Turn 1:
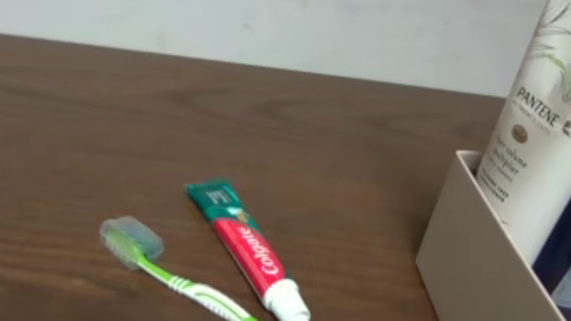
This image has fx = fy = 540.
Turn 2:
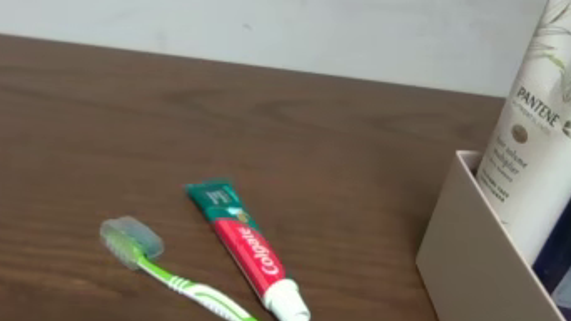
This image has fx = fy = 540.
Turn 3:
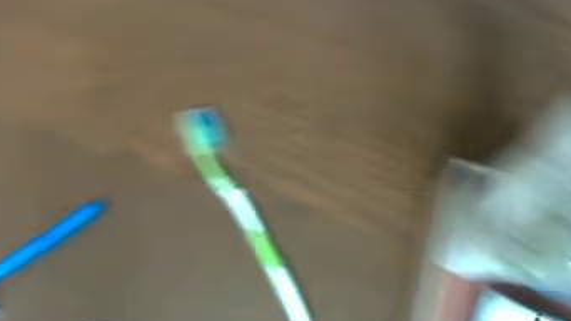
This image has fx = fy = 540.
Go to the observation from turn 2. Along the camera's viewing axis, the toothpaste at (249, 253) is thirty-three centimetres out.
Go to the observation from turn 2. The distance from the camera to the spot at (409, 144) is fifty-one centimetres.
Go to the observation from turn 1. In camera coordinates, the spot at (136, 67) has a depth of fifty-six centimetres.
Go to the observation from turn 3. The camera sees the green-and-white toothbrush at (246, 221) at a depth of forty-two centimetres.
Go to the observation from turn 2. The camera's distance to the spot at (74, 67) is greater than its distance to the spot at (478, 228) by twenty-six centimetres.
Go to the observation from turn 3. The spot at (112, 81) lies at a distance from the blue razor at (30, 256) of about fifteen centimetres.
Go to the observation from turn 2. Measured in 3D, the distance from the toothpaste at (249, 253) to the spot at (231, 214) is four centimetres.
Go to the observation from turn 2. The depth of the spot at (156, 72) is fifty-six centimetres.
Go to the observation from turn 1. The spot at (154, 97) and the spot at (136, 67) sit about seven centimetres from each other.
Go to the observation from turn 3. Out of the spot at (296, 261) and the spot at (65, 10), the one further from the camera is the spot at (65, 10).
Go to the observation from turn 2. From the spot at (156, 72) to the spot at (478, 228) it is thirty-eight centimetres.
